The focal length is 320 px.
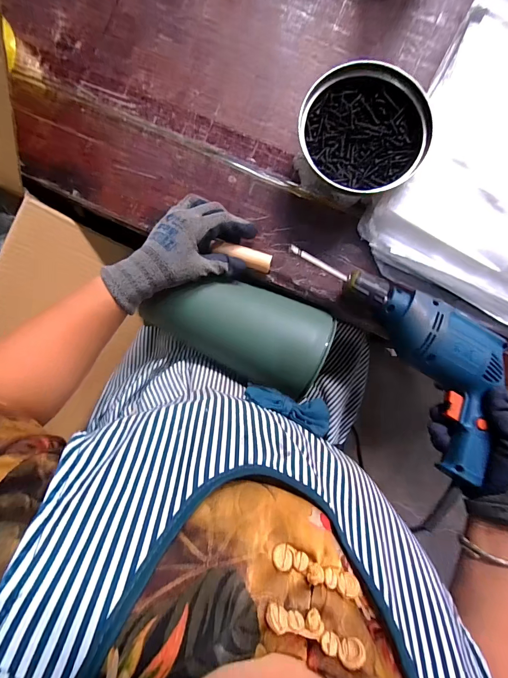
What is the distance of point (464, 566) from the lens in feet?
1.170

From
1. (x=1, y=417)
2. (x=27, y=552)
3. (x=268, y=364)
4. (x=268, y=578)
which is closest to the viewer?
(x=27, y=552)

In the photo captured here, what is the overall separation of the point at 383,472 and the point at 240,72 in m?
1.162

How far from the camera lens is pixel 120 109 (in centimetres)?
43.5

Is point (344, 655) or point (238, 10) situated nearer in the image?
point (344, 655)

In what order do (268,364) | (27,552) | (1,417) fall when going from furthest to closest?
(268,364)
(1,417)
(27,552)

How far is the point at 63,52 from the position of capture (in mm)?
437

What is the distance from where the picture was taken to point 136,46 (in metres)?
0.435

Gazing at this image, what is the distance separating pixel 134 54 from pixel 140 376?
437 millimetres

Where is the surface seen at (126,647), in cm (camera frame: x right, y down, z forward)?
(-4.9, 11.8, 12.3)

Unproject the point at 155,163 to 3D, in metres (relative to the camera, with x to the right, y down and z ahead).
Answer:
(-0.133, -0.236, 0.433)

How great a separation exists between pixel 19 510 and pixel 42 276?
38.9 cm

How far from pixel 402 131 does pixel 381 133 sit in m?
0.025

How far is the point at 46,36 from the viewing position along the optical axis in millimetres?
435

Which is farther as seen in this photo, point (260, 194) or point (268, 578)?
point (260, 194)

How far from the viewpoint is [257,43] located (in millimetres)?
431

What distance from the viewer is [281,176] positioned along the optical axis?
1.418 ft

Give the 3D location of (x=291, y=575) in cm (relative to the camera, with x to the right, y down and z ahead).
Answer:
(2.1, 13.1, 17.9)

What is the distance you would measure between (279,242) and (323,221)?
6.6 centimetres

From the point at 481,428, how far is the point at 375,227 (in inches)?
10.61

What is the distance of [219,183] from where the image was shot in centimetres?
43.5

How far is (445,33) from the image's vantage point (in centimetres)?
42.8
